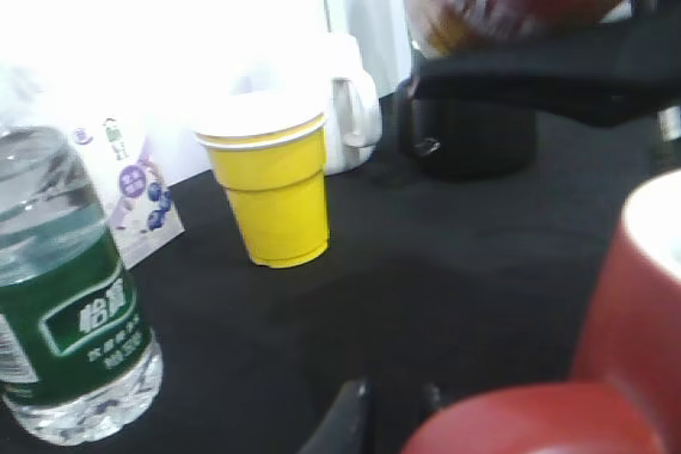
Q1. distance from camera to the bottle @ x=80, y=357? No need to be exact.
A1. 0.21 meters

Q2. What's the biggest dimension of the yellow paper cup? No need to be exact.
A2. 0.10 meters

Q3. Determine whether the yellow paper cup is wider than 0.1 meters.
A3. no

